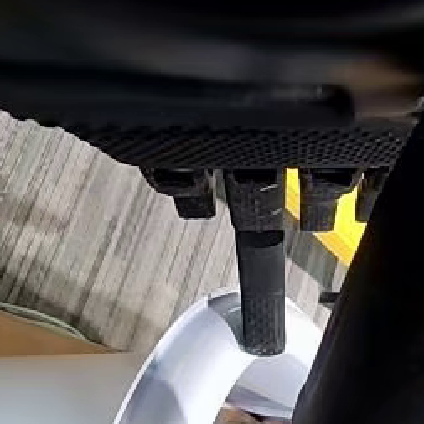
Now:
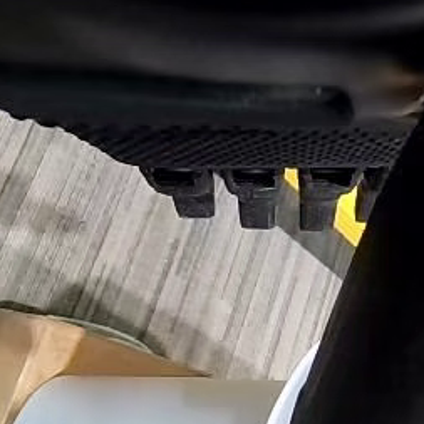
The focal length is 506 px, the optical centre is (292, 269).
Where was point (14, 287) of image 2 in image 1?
out of view
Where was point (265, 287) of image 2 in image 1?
[215, 271]
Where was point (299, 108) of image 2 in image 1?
on the gripper
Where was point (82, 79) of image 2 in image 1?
on the gripper
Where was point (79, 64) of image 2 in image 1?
on the gripper
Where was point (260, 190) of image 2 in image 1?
on the gripper
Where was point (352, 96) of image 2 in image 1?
on the gripper
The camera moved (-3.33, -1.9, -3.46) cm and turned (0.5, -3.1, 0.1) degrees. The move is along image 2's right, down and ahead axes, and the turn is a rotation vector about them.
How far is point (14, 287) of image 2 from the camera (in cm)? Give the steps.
In image 1: out of view, so can't triangulate
Depth ~ 54.9 cm
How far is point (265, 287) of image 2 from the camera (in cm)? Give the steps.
In image 1: (215, 271)
Lens distortion: small
Without the rotation = (215, 271) rotated by (-0.5, 3.1, -0.1) degrees = (243, 275)
Parallax in x = 243 - 265 = -22 px
Pixels from centre = 243 - 292 = -49 px
Depth = (focal length * move right - pixels from centre * move ahead) / parallax = (506 * (-3.33) - (-49) * (-3.46)) / (-22) = (-1684.98 - 169.54) / (-22) = -1854.52 / (-22) = 84.3 cm
